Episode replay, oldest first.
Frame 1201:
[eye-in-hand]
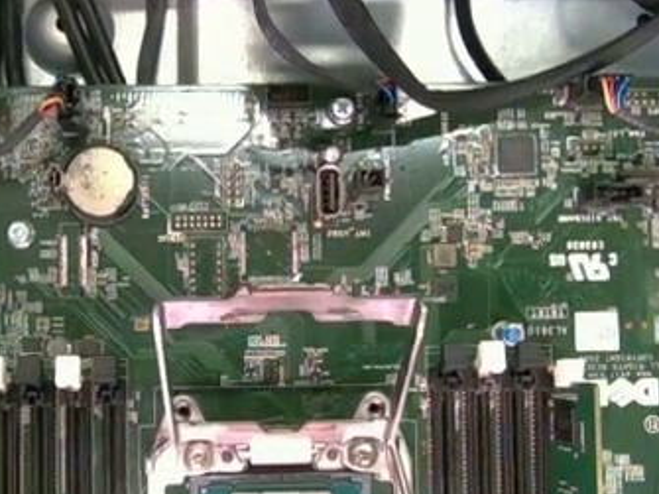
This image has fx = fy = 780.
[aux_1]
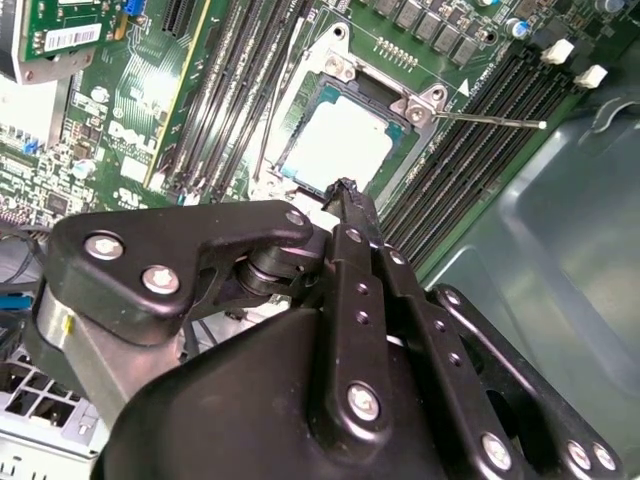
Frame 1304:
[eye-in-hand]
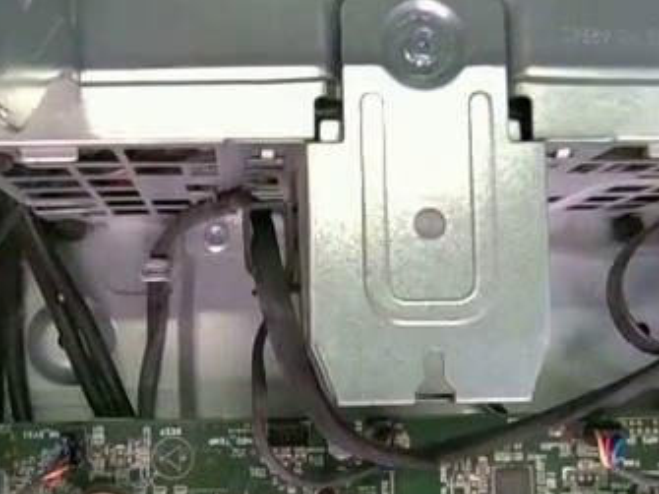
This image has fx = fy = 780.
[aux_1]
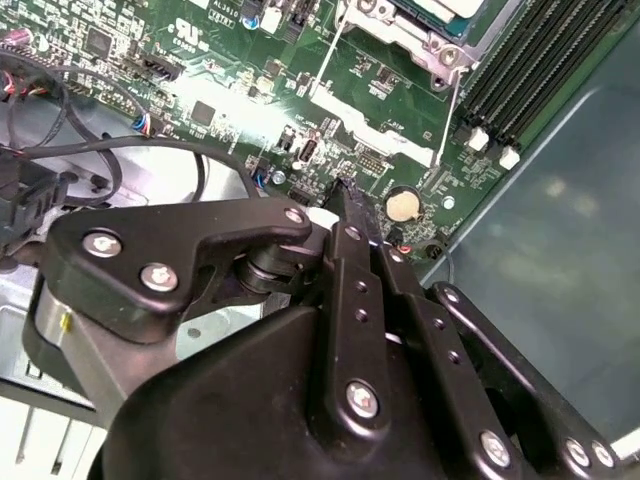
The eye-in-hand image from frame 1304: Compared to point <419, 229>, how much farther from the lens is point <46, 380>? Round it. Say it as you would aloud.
Eight centimetres
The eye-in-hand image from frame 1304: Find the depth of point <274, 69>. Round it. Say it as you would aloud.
Sixteen centimetres
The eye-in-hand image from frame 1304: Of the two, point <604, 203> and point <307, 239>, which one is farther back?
Point <604, 203>
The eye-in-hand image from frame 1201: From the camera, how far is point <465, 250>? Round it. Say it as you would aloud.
Twenty-four centimetres
